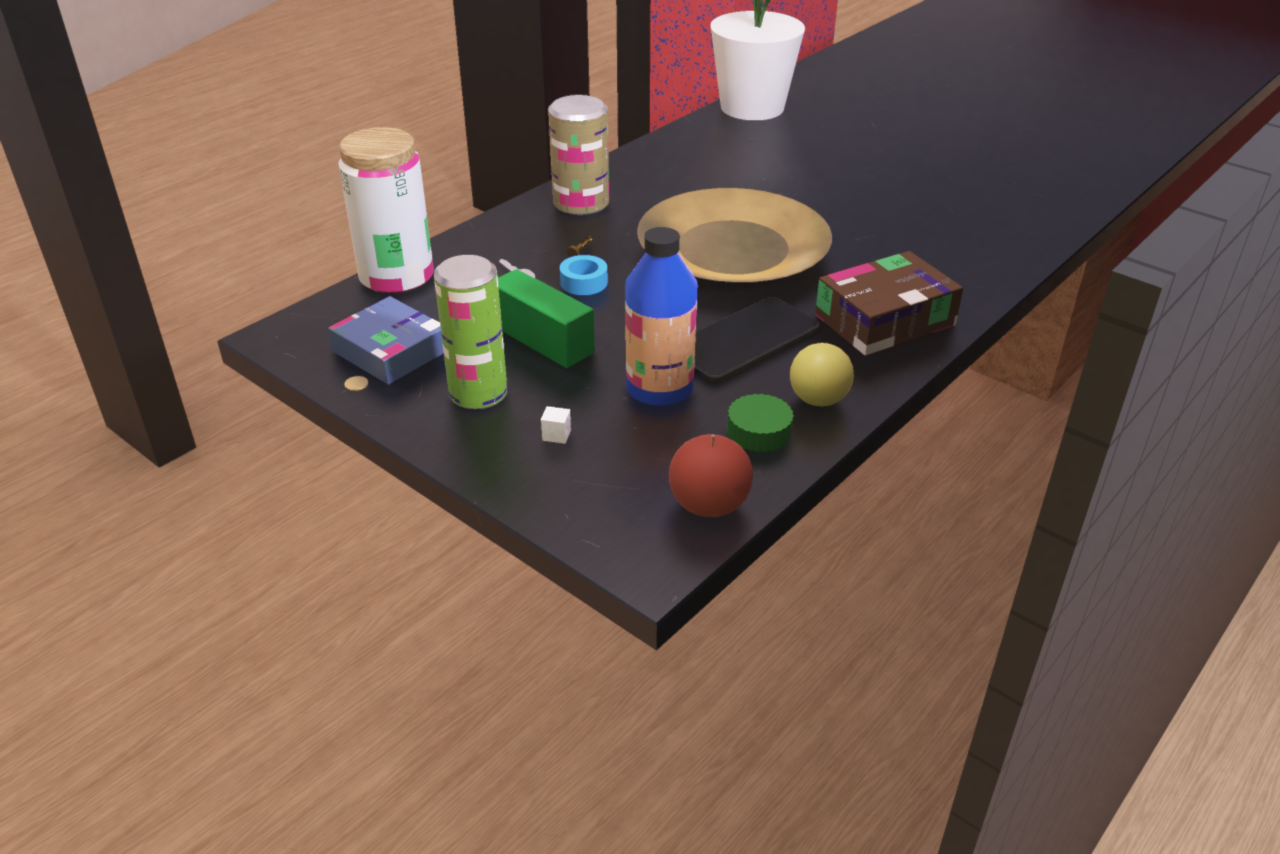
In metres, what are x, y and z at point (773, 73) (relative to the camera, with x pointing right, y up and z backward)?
(0.175, 0.464, -1.482)

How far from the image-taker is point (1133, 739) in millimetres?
1337

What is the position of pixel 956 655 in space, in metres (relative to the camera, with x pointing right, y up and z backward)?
(0.544, -0.393, -1.939)

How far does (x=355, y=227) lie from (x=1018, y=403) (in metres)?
1.780

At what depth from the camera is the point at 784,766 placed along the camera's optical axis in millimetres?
1763

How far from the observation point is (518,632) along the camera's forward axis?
1978 millimetres

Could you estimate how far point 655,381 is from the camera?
3.313 feet

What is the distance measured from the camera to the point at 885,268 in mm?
1131

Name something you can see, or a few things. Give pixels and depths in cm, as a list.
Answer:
- can [471, 331]: 96.3 cm
- box [888, 302]: 108.1 cm

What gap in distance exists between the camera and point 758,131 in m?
1.500

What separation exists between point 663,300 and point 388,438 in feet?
0.883

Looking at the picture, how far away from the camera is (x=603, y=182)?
4.260 ft

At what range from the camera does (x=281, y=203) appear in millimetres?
3252

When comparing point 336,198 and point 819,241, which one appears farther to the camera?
point 336,198

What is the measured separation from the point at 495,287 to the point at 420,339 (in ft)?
0.447

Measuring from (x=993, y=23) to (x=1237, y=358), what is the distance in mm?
1328

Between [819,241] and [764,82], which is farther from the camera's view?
[764,82]

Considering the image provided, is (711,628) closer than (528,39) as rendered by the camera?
Yes
